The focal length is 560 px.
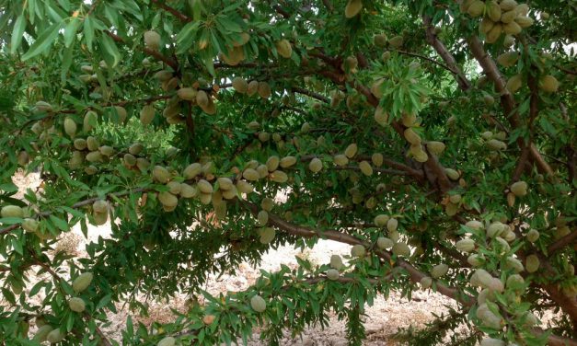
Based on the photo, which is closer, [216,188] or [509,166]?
[216,188]

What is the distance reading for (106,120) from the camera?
52.6 inches

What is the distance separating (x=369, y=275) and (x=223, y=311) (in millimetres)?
430

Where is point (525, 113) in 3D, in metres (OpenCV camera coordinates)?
(0.60, -0.15, 1.42)

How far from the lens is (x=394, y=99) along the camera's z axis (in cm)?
113

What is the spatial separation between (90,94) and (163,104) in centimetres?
43

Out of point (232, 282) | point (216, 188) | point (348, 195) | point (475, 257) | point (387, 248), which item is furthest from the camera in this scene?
point (232, 282)

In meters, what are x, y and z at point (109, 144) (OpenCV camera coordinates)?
(-0.46, -0.07, 1.45)

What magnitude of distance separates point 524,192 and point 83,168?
1134 millimetres

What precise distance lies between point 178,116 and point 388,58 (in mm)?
561

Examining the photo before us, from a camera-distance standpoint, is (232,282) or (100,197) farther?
(232,282)

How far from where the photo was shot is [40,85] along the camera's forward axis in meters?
1.41

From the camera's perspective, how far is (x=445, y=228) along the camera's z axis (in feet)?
6.16

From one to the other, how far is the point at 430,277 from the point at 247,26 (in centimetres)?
83

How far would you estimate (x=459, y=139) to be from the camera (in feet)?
5.69

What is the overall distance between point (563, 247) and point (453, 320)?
95 cm

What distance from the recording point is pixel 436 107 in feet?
6.34

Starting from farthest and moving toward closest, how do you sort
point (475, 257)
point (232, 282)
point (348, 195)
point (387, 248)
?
point (232, 282) > point (348, 195) > point (387, 248) > point (475, 257)

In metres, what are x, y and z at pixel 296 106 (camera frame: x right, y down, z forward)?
(0.03, -0.25, 2.10)

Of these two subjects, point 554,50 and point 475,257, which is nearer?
point 475,257

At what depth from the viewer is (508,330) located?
0.87m

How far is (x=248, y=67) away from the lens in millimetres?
1553

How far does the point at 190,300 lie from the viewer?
2.43 metres
